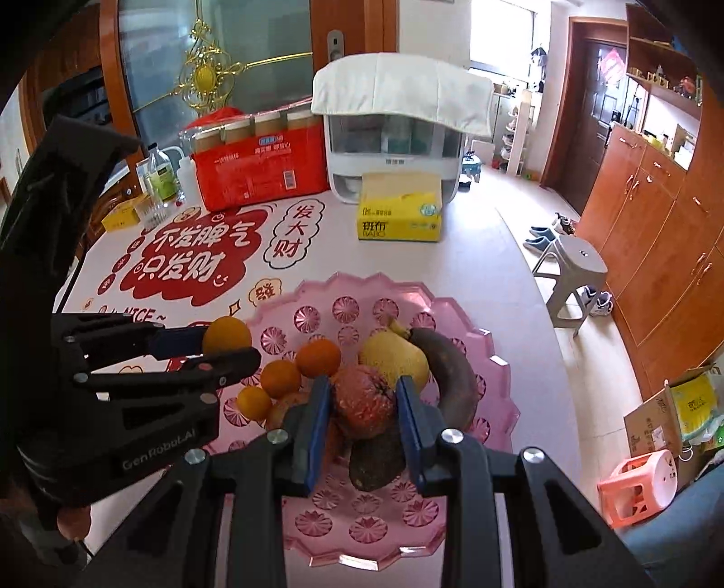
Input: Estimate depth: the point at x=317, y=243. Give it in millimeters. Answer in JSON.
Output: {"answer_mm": 450}
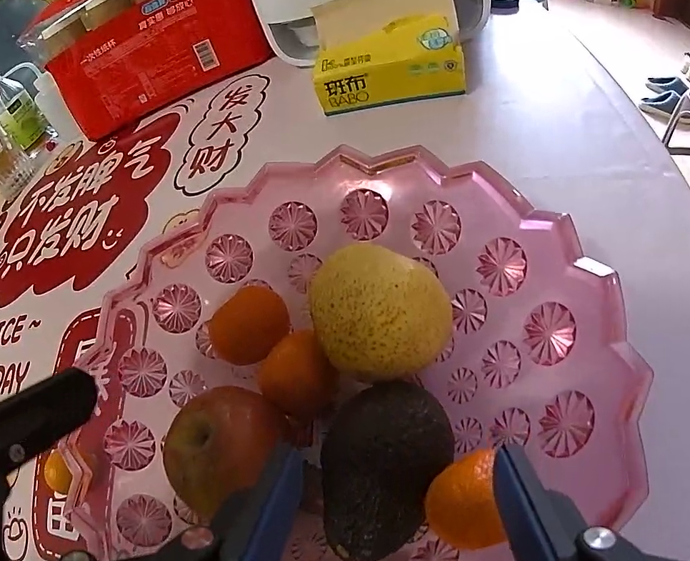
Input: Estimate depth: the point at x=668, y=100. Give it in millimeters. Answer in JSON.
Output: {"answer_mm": 1308}
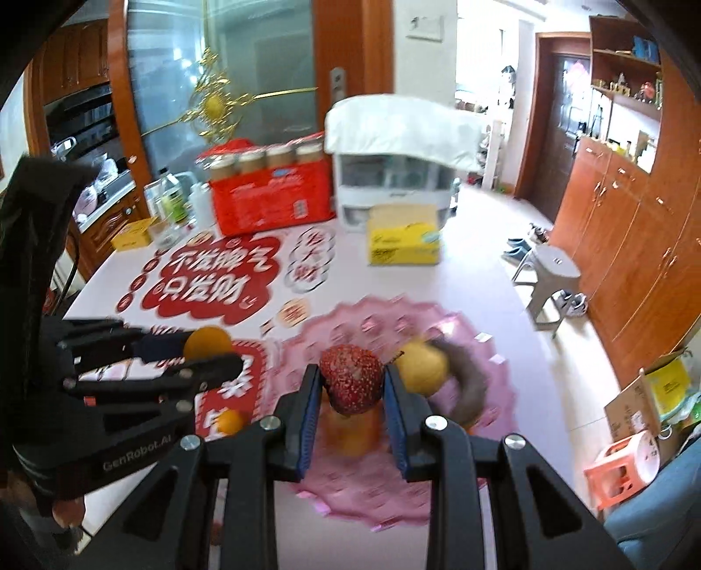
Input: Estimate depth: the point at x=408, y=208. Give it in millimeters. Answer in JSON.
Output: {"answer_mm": 489}
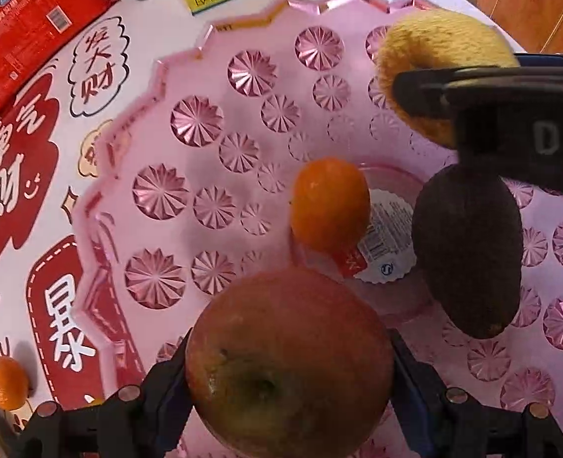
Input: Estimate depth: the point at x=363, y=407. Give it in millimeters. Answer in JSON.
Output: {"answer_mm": 70}
